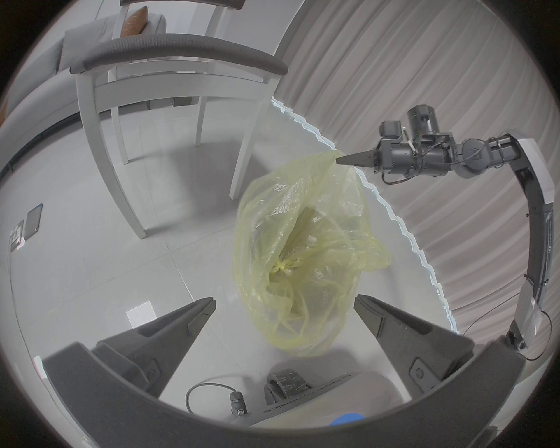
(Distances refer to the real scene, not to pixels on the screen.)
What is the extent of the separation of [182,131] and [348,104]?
1.35m

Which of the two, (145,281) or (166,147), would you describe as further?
(166,147)

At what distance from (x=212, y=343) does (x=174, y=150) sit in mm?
750

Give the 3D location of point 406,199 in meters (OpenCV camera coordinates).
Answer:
(1.058, -0.210, 1.035)

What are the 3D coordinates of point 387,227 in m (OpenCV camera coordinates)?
(0.803, 0.025, 0.989)

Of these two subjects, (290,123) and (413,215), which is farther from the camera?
(290,123)

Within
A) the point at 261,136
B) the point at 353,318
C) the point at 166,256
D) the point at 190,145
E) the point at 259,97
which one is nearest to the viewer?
the point at 259,97

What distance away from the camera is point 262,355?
32.0 centimetres

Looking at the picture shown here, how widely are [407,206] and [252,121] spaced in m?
1.36

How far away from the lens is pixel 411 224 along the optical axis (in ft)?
3.52

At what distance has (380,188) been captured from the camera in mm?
1178

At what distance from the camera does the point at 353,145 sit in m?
1.22

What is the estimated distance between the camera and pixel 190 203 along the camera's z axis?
466 millimetres

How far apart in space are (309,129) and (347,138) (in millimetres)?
436

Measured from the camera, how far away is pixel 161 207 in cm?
41.2

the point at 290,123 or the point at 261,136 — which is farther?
the point at 290,123

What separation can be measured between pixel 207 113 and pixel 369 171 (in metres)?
1.39

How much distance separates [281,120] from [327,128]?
452 millimetres

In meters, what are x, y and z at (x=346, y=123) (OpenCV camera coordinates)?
(0.621, -0.954, 1.188)

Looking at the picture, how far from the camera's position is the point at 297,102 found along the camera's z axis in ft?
4.46

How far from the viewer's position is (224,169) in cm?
61.3

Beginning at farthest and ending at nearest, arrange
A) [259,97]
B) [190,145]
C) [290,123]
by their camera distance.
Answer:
1. [290,123]
2. [190,145]
3. [259,97]

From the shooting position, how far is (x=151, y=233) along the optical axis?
362 millimetres
